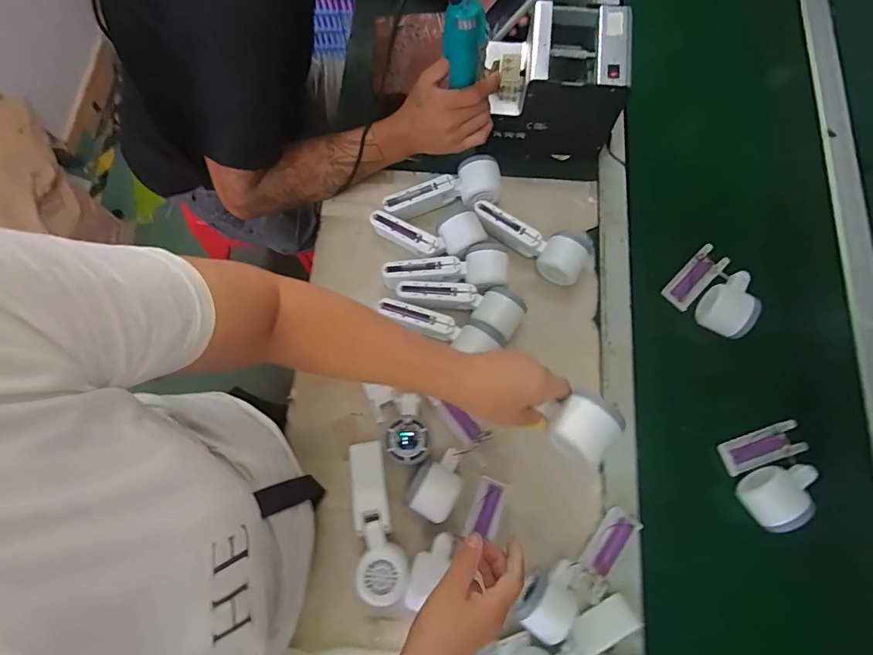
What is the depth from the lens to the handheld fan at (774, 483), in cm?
55.4
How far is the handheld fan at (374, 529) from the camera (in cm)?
53.8
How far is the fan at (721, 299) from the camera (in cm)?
61.5
